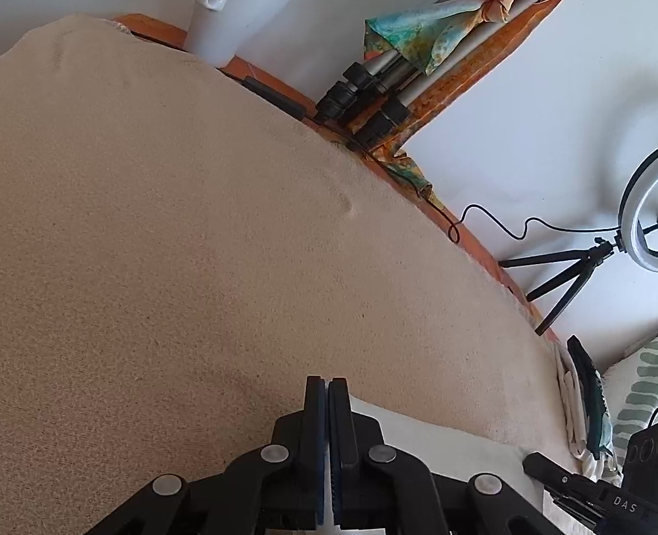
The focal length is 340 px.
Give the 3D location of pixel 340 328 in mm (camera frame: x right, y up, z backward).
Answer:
(6, -33, -184)

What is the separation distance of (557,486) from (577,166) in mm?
416

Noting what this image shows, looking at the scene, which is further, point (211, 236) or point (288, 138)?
point (288, 138)

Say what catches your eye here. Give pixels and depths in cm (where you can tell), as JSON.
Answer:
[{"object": "green-patterned cushion", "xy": [649, 388]}, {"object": "colourful scarf", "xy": [423, 42], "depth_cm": 26.1}, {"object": "white mug", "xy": [232, 15], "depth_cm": 22.9}]

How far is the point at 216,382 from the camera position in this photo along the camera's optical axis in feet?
0.400

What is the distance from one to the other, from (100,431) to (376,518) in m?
0.089

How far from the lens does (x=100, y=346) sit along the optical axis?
0.098 meters

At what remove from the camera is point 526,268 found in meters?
0.537

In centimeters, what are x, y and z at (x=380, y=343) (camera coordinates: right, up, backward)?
(3.1, -4.5, -20.0)

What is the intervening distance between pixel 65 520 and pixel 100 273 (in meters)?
0.092

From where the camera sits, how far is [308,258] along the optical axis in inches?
7.74

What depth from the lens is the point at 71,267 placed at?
10.4 cm

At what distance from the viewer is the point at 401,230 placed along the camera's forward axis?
0.298m

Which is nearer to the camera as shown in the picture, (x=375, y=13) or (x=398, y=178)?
(x=375, y=13)

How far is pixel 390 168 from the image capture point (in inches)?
14.75

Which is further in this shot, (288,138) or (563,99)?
(563,99)

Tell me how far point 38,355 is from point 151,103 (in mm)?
169

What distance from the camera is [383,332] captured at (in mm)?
207
